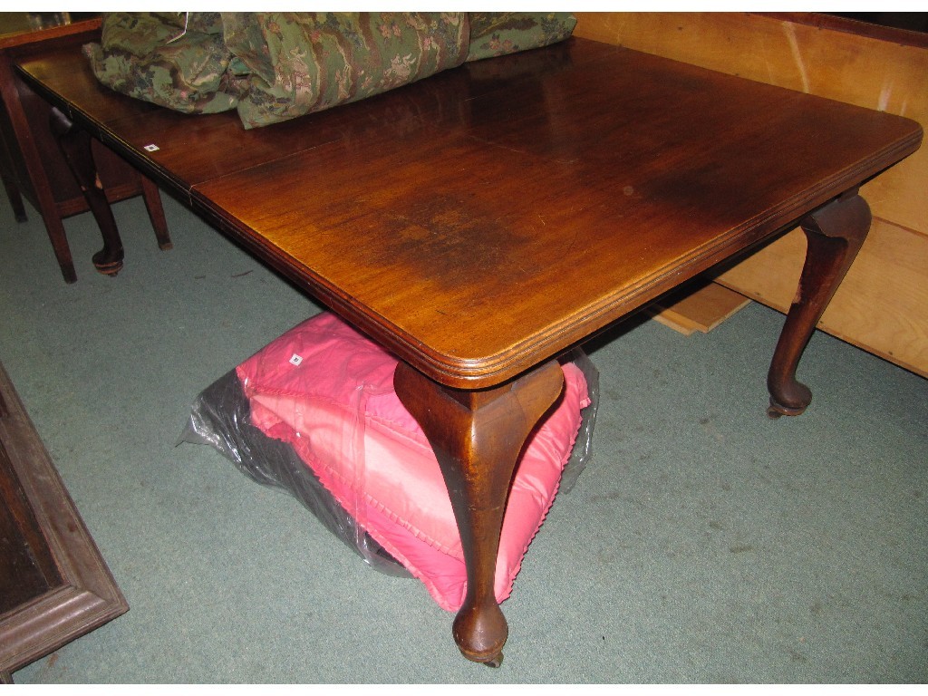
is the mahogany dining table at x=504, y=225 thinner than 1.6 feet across Nope
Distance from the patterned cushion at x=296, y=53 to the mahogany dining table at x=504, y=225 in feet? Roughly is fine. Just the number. 2
